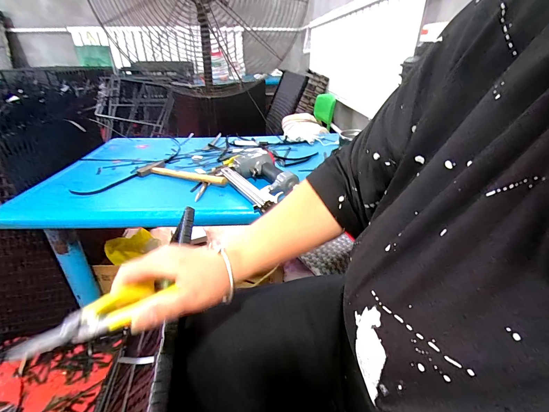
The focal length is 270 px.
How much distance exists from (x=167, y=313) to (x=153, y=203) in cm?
47.1

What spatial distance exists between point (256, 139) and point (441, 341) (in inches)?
38.82

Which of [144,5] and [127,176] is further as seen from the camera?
[144,5]

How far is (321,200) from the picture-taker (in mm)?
349

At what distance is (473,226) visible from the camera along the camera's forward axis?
0.15 m

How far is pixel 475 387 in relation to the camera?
138 mm

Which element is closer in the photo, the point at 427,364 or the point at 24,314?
the point at 427,364

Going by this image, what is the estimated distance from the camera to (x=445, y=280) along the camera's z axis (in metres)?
0.16

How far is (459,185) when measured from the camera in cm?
16.3

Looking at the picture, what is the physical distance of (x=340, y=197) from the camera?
1.141 ft

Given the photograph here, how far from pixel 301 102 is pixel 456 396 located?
7.786ft

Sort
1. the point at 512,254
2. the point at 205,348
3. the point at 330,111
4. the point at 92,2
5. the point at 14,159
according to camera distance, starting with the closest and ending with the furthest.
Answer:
the point at 512,254 → the point at 205,348 → the point at 14,159 → the point at 92,2 → the point at 330,111

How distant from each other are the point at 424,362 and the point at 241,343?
0.723ft

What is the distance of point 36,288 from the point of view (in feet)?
2.73

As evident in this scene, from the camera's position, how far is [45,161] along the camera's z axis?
80.7 centimetres

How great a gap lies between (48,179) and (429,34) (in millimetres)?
1112

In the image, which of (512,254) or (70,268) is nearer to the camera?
(512,254)

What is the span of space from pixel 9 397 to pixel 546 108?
1.20 m

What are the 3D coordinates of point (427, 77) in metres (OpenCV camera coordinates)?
(0.125, -0.105, 0.221)

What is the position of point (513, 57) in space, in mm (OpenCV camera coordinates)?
(144, -89, 163)

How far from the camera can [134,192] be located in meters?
0.70

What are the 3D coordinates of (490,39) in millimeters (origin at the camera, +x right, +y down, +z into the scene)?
(136, -104, 170)

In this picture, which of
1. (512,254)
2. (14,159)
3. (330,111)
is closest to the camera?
(512,254)
